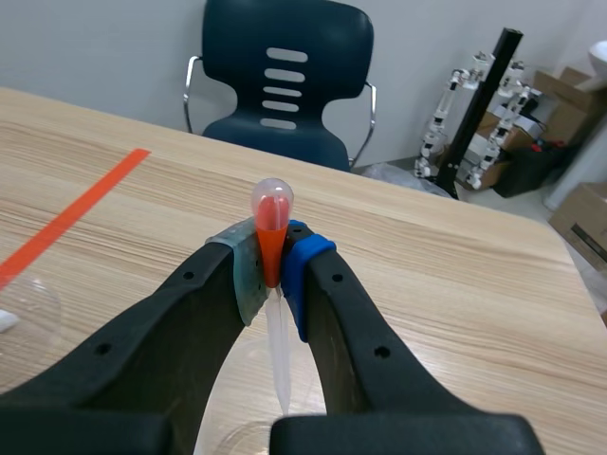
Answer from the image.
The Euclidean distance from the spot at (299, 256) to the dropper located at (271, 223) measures 1.4 centimetres.
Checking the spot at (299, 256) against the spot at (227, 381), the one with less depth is the spot at (299, 256).
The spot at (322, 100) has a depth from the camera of 111.0 centimetres.
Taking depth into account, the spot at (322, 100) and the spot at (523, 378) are 95.4 centimetres apart.
